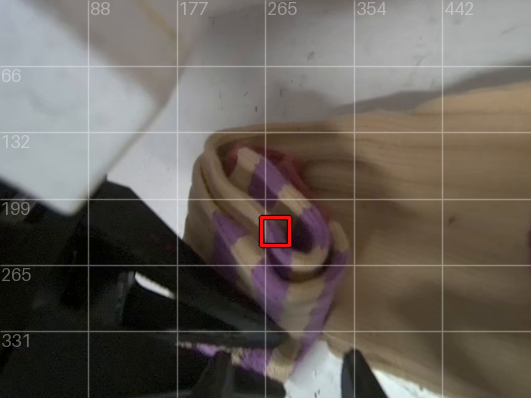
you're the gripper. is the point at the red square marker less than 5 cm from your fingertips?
yes
